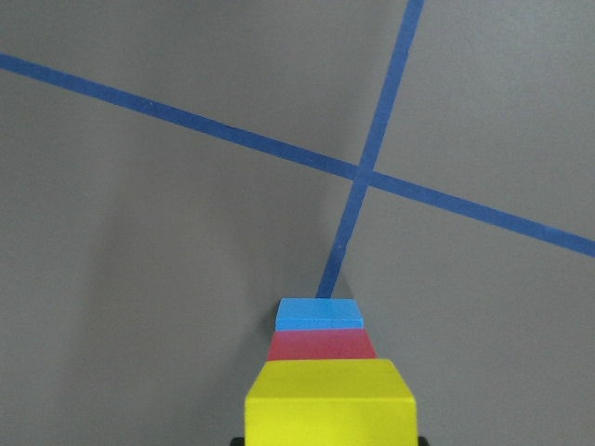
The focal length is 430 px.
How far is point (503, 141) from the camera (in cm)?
27.7
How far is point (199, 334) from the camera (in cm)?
29.1
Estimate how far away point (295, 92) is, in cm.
27.9
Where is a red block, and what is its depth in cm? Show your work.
Pixel: (337, 343)
Opposite edges: (270, 345), (371, 343)
Size in pixels = sqrt((371 - 270)^2 + (345 - 343)^2) = 101 px
Actual size ≈ 4.9 cm
Distance = focal length * actual size / size in pixels = 430 * 4.9 / 101 = 20.9 cm
